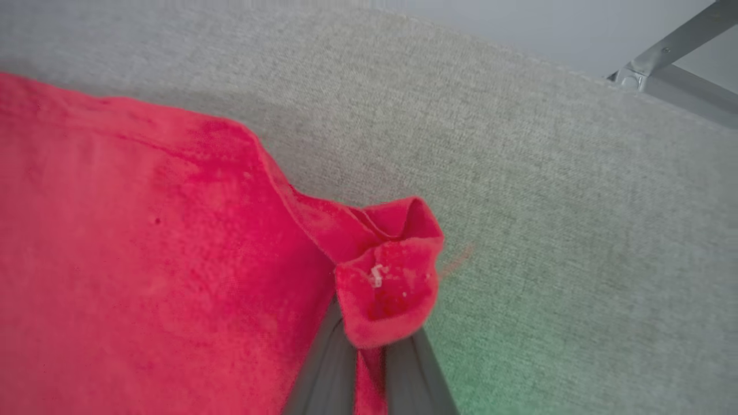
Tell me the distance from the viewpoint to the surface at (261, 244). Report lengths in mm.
Approximately 102 millimetres
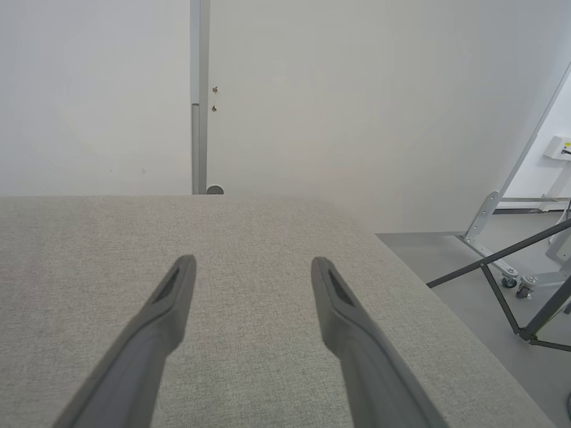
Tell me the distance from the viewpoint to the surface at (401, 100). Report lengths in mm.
Approximately 741 millimetres
